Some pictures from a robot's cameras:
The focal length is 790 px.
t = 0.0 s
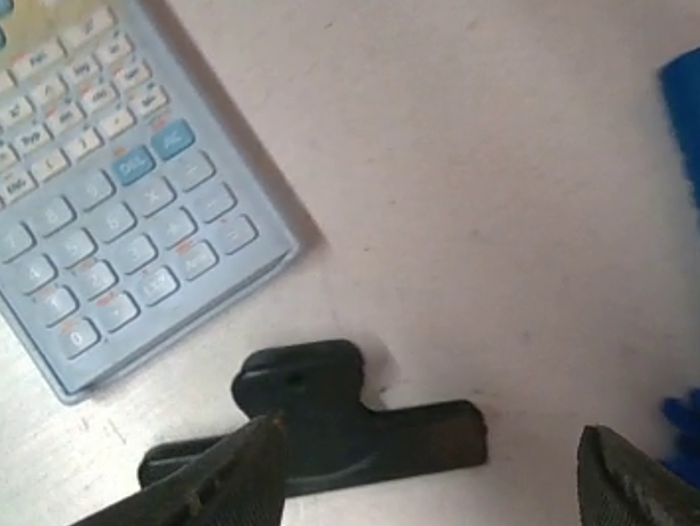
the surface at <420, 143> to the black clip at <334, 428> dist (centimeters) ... 9.0
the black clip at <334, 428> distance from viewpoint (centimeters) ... 22.2
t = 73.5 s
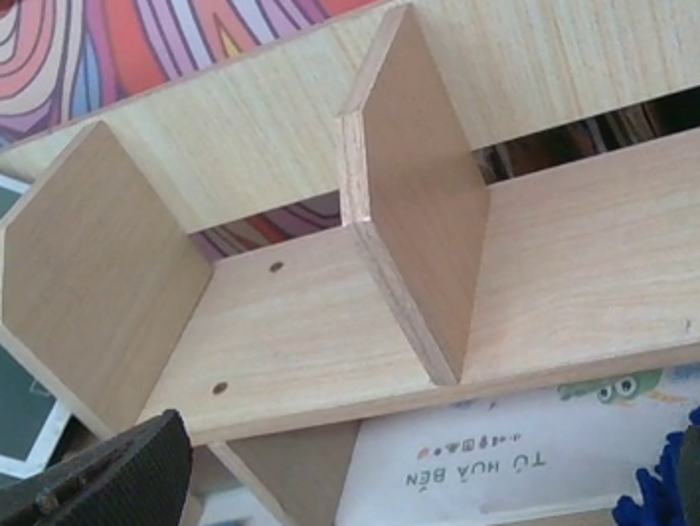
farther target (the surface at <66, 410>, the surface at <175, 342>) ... surface at <175, 342>
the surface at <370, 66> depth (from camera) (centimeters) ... 32.2
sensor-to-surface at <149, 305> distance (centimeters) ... 44.6
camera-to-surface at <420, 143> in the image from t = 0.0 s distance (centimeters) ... 24.3
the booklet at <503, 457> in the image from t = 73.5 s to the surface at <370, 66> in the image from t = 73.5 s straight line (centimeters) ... 22.3
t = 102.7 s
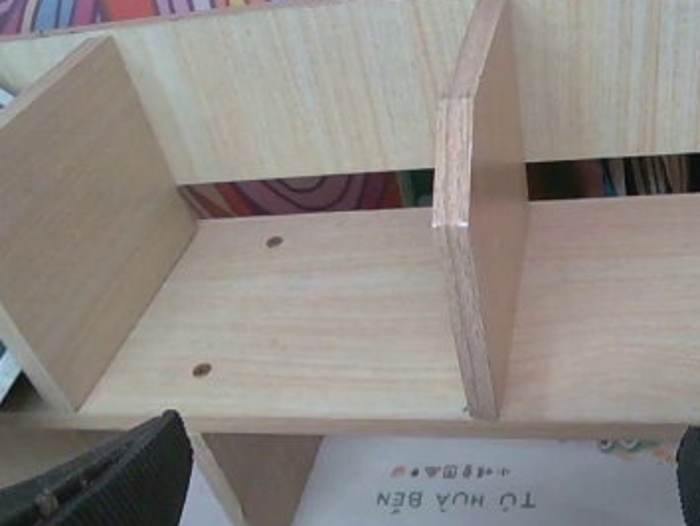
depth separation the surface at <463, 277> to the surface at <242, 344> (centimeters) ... 11.1
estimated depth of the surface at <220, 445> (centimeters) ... 35.1
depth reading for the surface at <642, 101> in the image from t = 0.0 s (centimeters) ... 24.1
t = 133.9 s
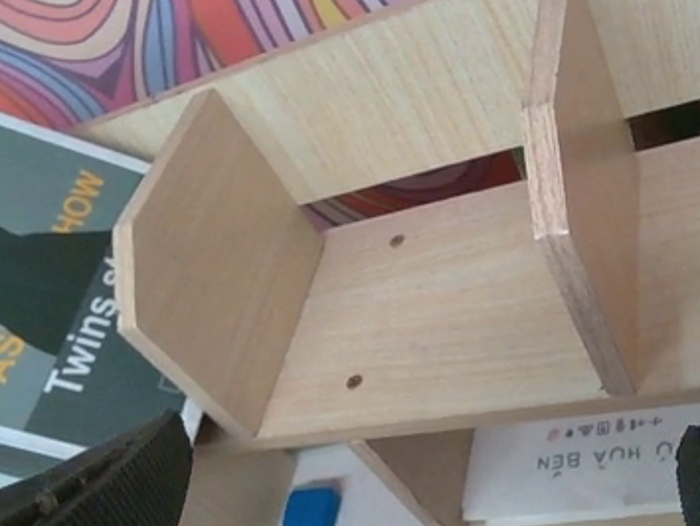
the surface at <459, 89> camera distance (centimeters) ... 37.0
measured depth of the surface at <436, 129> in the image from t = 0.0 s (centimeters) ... 24.3
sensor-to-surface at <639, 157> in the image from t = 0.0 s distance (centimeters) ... 23.9
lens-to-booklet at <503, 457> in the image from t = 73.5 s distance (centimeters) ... 42.1
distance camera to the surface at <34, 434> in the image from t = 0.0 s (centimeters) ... 23.7
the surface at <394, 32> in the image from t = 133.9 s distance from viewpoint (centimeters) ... 35.8
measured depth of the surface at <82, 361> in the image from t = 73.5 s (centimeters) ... 39.4
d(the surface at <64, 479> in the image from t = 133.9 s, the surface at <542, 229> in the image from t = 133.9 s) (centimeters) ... 16.8
